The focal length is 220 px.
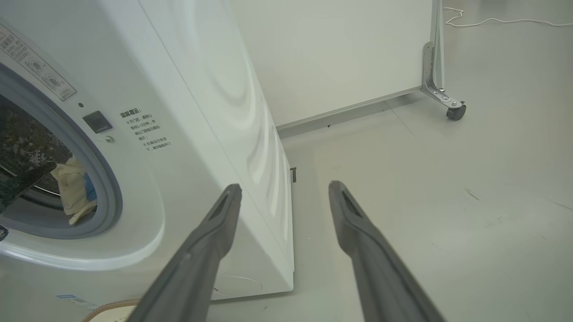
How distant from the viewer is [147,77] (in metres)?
0.185

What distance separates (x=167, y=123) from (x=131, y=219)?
212 mm

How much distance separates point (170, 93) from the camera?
0.675 feet

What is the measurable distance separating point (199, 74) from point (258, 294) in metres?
0.431

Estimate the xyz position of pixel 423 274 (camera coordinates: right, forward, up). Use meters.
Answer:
(0.274, 0.420, -0.229)

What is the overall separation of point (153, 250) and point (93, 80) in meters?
0.276

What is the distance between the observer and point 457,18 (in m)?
1.486

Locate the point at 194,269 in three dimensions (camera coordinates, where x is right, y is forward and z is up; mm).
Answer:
(-26, 64, -33)

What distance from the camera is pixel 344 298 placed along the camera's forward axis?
43.4cm

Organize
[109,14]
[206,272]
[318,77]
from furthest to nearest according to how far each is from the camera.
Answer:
[318,77] → [109,14] → [206,272]

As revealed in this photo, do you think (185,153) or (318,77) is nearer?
(185,153)

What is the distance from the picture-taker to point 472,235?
17.62 inches

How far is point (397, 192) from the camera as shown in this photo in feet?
1.936

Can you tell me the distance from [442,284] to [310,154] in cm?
54.2

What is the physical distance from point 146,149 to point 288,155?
0.661 m

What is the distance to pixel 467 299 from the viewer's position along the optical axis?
0.367m

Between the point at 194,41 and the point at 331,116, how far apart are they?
2.483 ft

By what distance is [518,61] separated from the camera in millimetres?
885

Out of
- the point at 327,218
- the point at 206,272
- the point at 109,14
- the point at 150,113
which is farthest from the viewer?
the point at 327,218

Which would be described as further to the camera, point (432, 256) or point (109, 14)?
point (432, 256)

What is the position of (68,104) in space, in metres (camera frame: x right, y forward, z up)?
(-0.218, 0.214, 0.055)

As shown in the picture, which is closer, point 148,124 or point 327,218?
point 148,124

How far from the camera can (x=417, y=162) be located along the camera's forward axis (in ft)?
2.126
